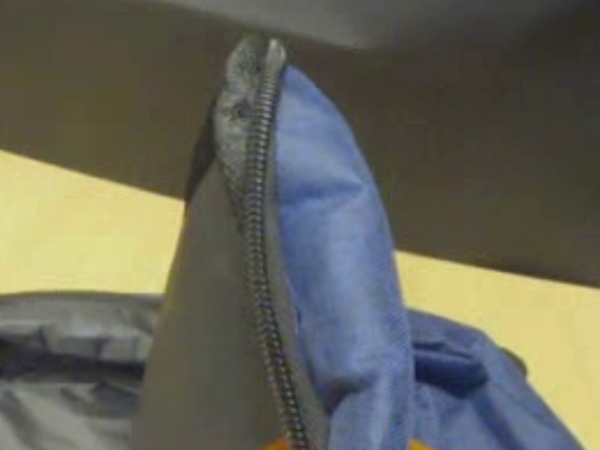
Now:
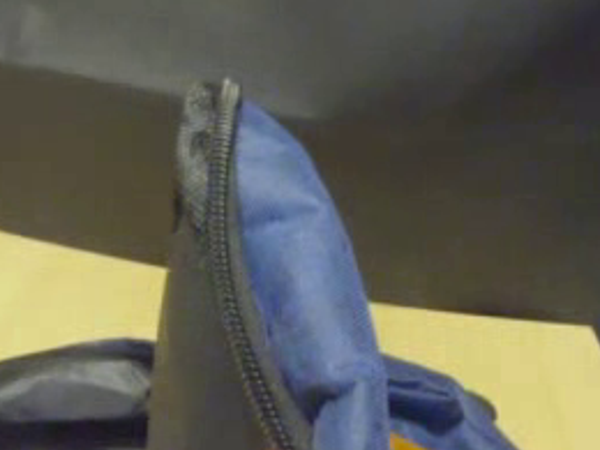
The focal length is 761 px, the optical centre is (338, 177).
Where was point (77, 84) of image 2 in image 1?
[118, 4]
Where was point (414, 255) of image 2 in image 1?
[453, 199]
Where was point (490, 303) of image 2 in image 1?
[524, 261]
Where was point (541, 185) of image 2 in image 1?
[585, 137]
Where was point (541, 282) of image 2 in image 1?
[578, 242]
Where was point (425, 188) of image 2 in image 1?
[468, 131]
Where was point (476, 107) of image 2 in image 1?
[527, 50]
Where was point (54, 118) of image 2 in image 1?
[90, 39]
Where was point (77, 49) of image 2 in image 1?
out of view
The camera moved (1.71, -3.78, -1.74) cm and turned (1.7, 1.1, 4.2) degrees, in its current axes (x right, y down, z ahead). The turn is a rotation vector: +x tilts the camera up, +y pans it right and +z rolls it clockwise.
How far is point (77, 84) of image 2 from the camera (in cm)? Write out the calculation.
Match in image 1: (118, 4)
Lens distortion: too large to triangulate
Depth by eye: about 57.7 cm
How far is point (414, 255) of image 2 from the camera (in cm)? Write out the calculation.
Match in image 1: (453, 199)
Lens distortion: too large to triangulate
Depth by eye: about 61.6 cm
